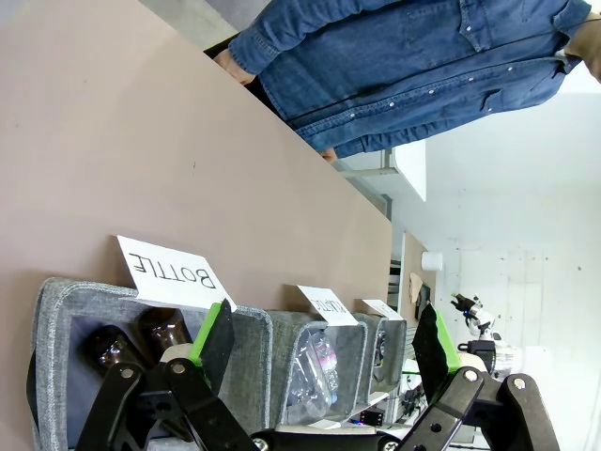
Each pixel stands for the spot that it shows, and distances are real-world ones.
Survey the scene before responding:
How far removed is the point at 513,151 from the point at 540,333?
73.81 inches

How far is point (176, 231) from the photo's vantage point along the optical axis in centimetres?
42.7

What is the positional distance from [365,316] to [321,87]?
53.8 centimetres

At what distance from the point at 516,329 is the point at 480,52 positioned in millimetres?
3403

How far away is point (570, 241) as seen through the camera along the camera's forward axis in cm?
285.2

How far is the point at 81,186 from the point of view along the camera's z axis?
0.313m

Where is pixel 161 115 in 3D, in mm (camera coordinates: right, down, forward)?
(-182, -150, 401)

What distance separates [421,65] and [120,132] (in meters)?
0.520

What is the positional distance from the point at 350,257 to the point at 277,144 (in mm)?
387

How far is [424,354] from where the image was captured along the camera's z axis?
0.130 meters

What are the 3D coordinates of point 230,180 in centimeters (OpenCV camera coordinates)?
(-10.8, -7.6, 51.4)

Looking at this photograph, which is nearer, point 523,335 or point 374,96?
point 374,96

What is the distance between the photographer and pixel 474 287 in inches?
132.59

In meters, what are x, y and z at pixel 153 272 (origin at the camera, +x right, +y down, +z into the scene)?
(-0.152, 0.044, 0.329)

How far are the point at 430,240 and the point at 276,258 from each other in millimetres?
3607

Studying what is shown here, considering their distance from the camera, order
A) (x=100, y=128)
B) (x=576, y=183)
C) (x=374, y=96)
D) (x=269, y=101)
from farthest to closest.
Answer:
(x=576, y=183)
(x=269, y=101)
(x=374, y=96)
(x=100, y=128)

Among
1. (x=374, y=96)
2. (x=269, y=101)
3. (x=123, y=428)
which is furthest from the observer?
(x=269, y=101)

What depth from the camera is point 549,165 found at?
279.4 cm

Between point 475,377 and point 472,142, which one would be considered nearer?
point 475,377

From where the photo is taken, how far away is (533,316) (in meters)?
2.891

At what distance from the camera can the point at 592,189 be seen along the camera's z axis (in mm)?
2784

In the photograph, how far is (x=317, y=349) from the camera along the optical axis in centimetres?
69.6
